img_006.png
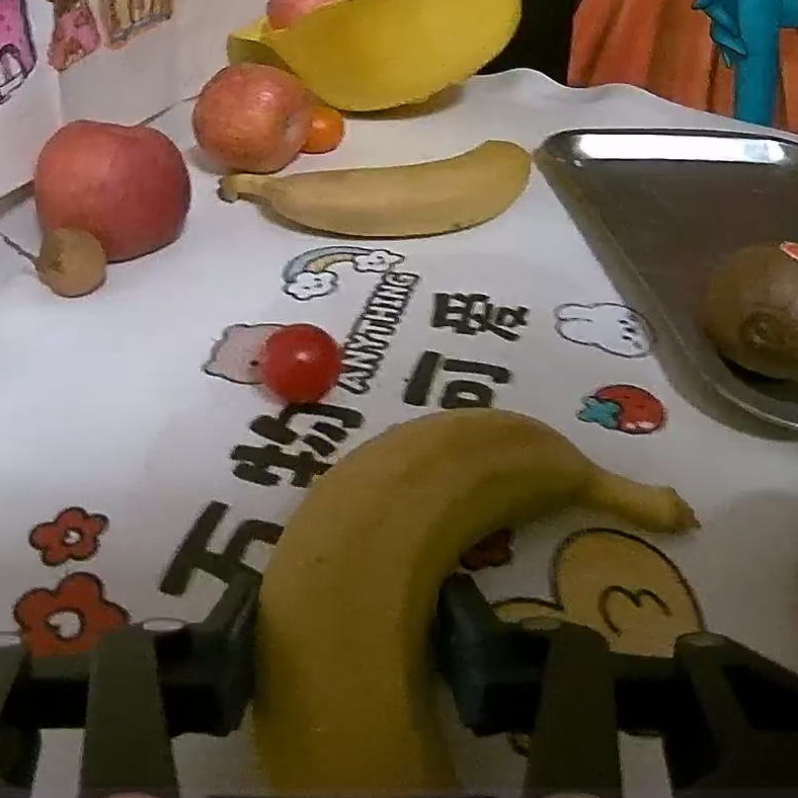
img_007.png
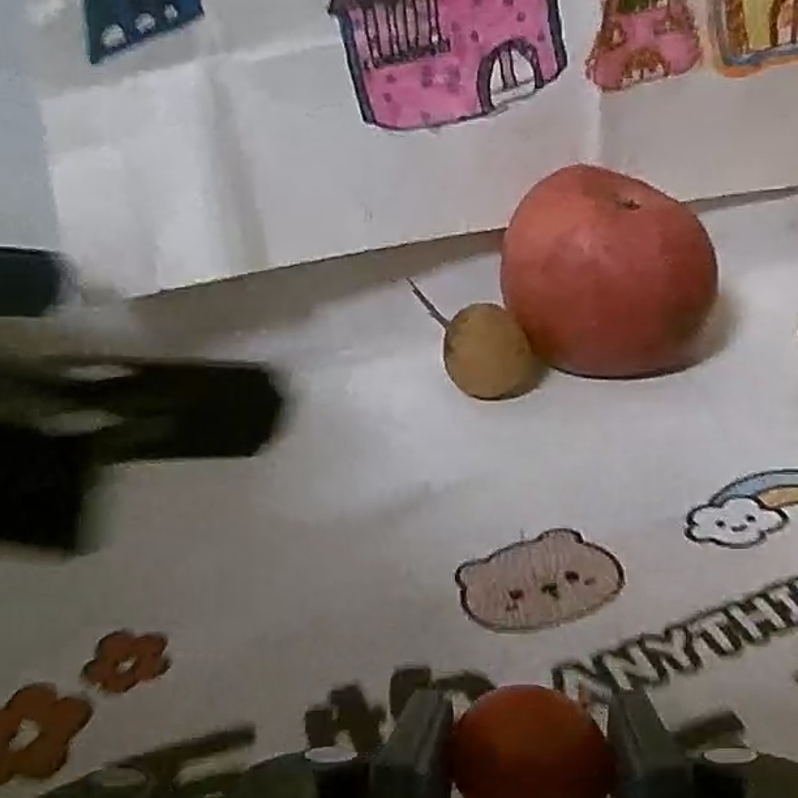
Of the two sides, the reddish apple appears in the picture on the right.
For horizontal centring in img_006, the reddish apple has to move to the right.
